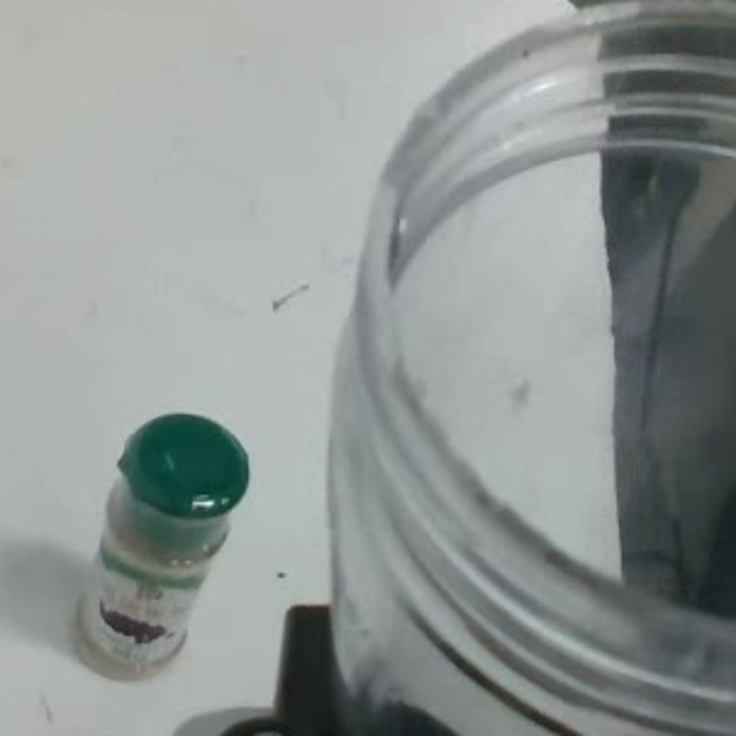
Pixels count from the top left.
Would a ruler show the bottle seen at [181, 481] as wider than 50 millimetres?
no
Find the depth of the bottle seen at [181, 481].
422 millimetres
